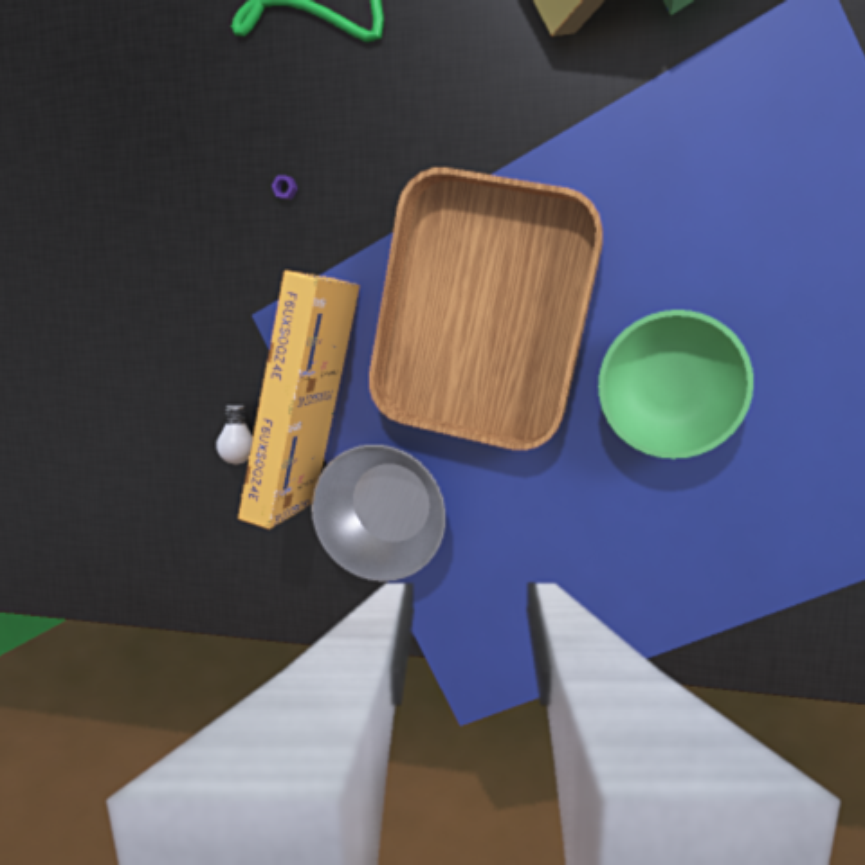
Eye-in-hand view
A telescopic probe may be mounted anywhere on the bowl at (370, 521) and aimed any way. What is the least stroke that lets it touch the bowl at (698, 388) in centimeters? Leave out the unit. 10.9
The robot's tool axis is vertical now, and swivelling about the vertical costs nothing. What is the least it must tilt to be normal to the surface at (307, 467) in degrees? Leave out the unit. 90
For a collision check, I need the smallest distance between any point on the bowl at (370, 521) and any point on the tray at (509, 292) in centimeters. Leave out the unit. 1.6
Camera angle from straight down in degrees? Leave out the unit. 17
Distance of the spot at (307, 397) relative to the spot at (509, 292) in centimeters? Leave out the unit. 13.6
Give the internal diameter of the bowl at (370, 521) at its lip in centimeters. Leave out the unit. 8.5
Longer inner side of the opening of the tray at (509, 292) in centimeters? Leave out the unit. 14.5
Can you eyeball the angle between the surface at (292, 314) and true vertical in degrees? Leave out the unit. 90
